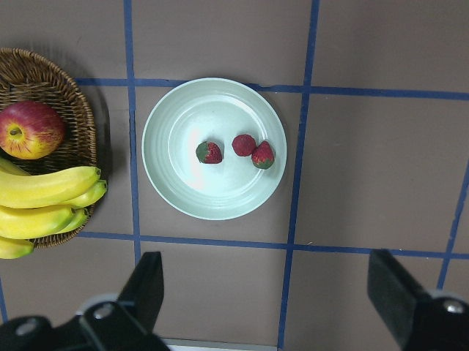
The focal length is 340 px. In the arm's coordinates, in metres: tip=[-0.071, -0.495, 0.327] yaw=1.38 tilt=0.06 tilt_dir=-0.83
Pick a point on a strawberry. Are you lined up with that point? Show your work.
Strawberry: pixel (207, 151)
Spot straight below the gripper: (262, 145)
Error right in the image: about -0.072 m
Error up in the image: about -0.006 m
Image right, in the arm's axes = (cos(yaw), sin(yaw)) = (cos(1.38), sin(1.38)) = (0.190, 0.982)
Image up, in the arm's axes = (-sin(yaw), cos(yaw)) = (-0.982, 0.190)
Move = error right * image right + error up * image up = -0.072 * (0.190, 0.982) + (-0.006) * (-0.982, 0.190) = (-0.008, -0.072) m
Target = tip + move = (-0.071, -0.495) + (-0.008, -0.072) = (-0.079, -0.567) m
Distance to move = sqrt((-0.008)^2 + (-0.072)^2) = 0.072 m
Lined up (within 0.02 m)? 0.072 >= 0.02, so no
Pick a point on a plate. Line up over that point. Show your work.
Plate: pixel (215, 110)
Spot straight below the gripper: (262, 145)
Error right in the image: about -0.063 m
Error up in the image: about 0.047 m
Image right, in the arm's axes = (cos(yaw), sin(yaw)) = (cos(1.38), sin(1.38)) = (0.190, 0.982)
Image up, in the arm's axes = (-sin(yaw), cos(yaw)) = (-0.982, 0.190)
Move = error right * image right + error up * image up = -0.063 * (0.190, 0.982) + 0.047 * (-0.982, 0.190) = (-0.058, -0.053) m
Target = tip + move = (-0.071, -0.495) + (-0.058, -0.053) = (-0.129, -0.548) m
Distance to move = sqrt((-0.058)^2 + (-0.053)^2) = 0.079 m
Already lined up (within 0.02 m)? 0.079 >= 0.02, so no
